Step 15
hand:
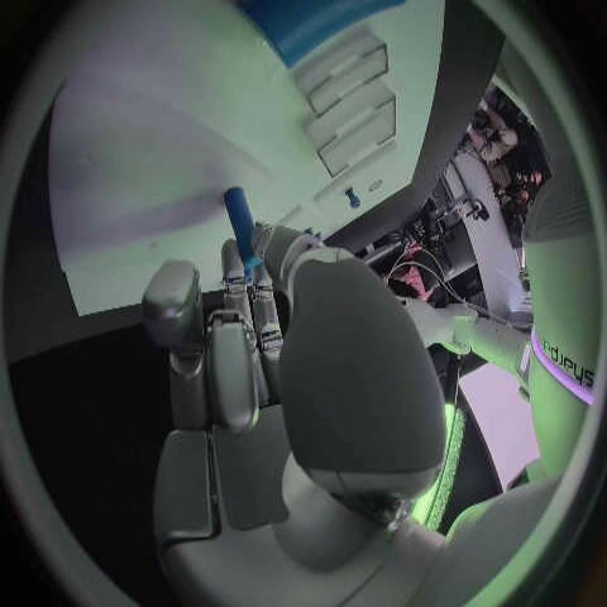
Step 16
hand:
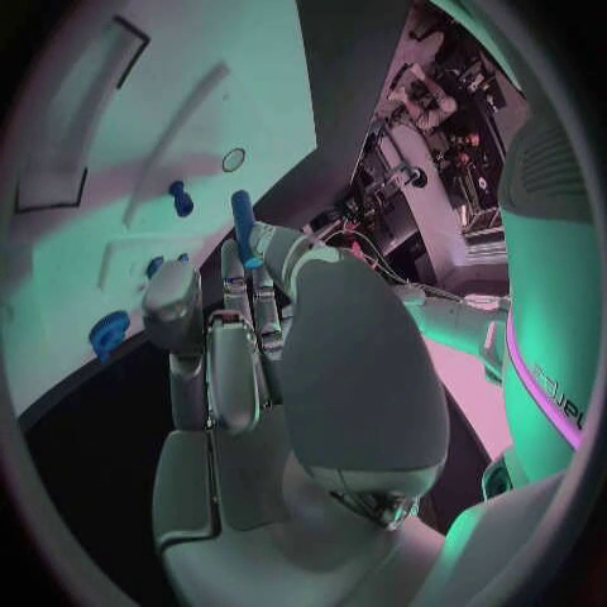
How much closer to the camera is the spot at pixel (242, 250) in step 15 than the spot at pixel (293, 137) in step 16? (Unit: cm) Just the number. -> 3.1
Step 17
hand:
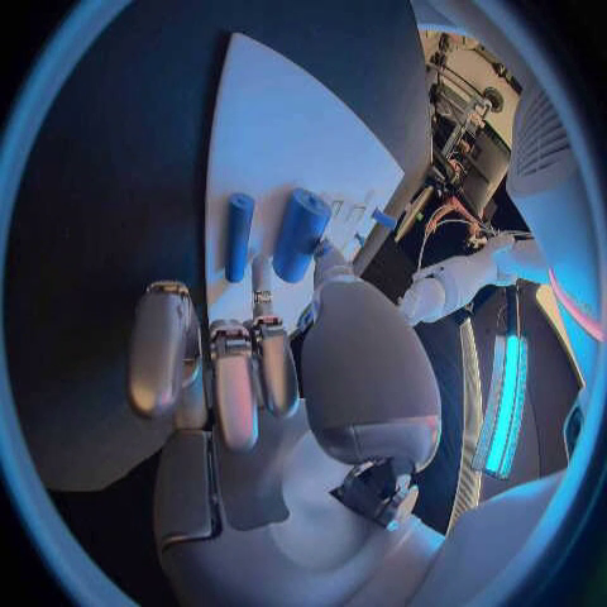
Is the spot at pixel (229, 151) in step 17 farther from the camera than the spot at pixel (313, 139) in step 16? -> No.
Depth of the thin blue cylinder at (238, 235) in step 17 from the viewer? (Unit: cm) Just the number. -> 9.2
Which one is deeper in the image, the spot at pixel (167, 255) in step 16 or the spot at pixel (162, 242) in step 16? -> spot at pixel (167, 255) in step 16
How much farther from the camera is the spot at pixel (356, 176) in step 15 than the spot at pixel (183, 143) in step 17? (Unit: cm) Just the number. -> 11.7
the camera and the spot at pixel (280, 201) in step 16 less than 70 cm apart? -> Yes.
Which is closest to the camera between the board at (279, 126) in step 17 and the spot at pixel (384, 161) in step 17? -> board at (279, 126) in step 17
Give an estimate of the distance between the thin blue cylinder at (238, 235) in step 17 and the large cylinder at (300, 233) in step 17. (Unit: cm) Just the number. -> 4.6
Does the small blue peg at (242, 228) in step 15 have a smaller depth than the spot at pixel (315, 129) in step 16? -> Yes.
